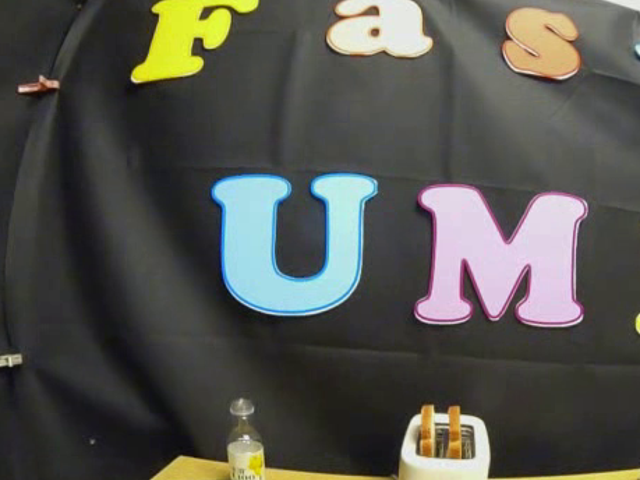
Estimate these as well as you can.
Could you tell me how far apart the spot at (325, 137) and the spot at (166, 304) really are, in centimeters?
Best guess: 50.7 centimeters.
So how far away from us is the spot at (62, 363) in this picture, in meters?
I'd estimate 0.862 meters.
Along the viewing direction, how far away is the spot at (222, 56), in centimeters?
About 97.4 centimeters.
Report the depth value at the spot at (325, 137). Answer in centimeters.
It's roughly 92.0 centimeters from the lens.
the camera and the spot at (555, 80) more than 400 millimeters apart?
yes
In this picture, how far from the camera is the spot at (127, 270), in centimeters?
88.3 centimeters from the camera.
